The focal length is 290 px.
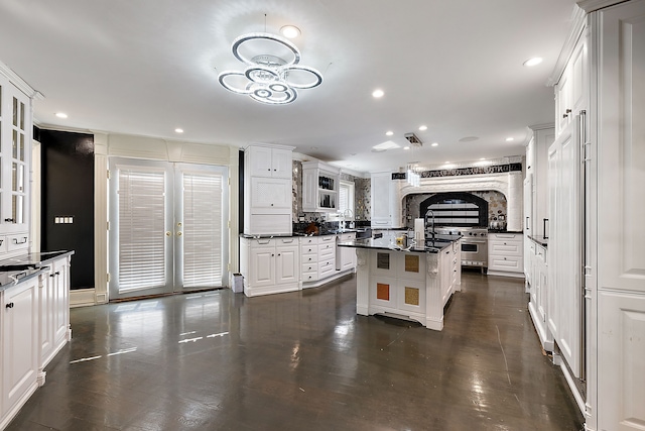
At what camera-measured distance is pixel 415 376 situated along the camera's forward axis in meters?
2.33

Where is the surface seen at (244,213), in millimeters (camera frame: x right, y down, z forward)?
(-1440, -37, 5371)

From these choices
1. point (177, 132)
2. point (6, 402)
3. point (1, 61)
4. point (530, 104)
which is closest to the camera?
point (6, 402)

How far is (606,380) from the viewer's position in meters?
1.63

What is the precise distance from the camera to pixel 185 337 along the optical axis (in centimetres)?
314

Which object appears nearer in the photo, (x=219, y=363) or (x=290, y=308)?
(x=219, y=363)

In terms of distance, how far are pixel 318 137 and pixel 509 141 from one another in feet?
11.0

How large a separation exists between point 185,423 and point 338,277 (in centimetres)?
453

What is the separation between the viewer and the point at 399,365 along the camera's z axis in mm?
2498

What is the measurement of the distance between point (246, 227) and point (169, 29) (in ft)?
11.8

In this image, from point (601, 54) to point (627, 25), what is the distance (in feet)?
0.59

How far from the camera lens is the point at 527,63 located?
8.20 ft

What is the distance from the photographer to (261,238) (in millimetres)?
4836

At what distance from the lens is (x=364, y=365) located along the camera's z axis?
250cm

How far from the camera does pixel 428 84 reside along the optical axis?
2875mm

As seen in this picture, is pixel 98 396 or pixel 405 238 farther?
pixel 405 238

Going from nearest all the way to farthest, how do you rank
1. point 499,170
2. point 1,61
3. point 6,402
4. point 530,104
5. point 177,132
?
1. point 6,402
2. point 1,61
3. point 530,104
4. point 177,132
5. point 499,170

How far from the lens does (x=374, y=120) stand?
396 centimetres

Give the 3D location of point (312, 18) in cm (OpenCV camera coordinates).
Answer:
(-6, -130, 192)

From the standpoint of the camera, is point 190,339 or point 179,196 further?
point 179,196

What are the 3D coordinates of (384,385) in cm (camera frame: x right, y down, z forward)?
(47, 129, 221)

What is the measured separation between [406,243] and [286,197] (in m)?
2.54

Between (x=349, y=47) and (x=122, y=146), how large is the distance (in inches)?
159
